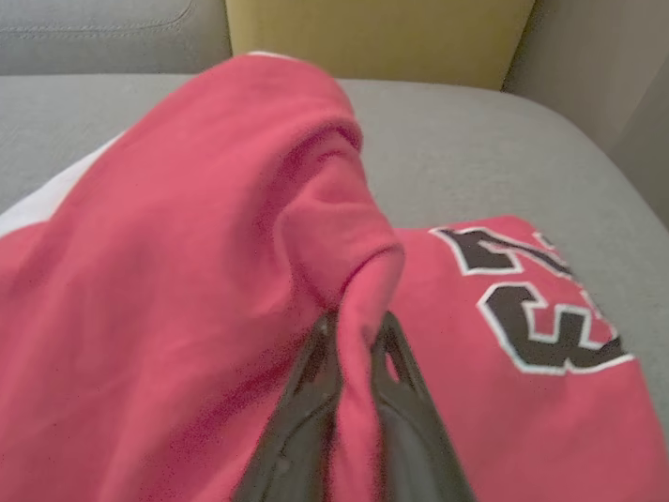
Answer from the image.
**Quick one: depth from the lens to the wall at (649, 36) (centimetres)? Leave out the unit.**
36.9

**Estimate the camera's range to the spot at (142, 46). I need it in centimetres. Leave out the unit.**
51.1

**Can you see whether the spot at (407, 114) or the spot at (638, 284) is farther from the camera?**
spot at (407, 114)

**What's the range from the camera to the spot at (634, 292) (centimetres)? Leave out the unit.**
27.1

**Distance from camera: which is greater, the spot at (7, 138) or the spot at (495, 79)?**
spot at (495, 79)

